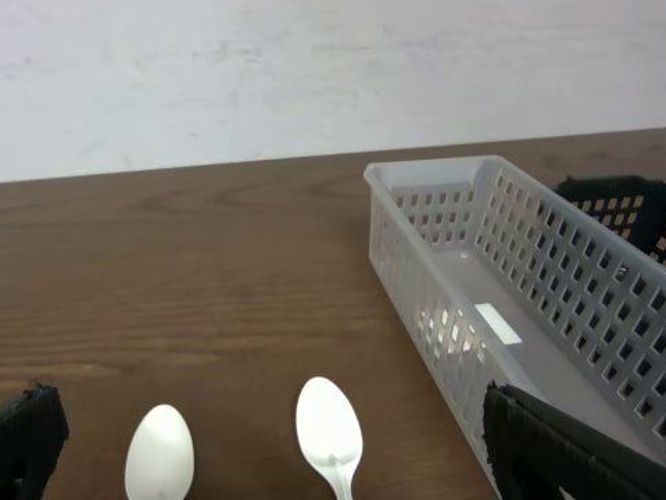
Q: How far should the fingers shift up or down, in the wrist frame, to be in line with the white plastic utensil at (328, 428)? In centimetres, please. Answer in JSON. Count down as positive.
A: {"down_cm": 13.7}
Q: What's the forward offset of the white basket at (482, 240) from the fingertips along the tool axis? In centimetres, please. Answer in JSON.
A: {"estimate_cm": 30.4}
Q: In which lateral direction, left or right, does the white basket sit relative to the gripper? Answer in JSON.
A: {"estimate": "right"}
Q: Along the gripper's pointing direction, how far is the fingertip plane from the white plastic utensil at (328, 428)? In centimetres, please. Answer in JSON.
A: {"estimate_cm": 12.0}
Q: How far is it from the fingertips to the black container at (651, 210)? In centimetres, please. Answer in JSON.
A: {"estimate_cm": 41.9}
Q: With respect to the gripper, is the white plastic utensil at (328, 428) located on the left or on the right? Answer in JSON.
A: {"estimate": "right"}
